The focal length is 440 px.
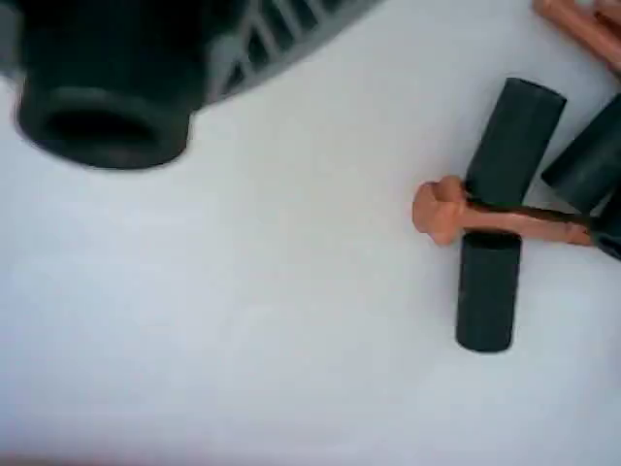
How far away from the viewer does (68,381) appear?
23.6 centimetres

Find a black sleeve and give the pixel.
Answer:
(102, 120)

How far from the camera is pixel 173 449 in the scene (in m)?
0.23
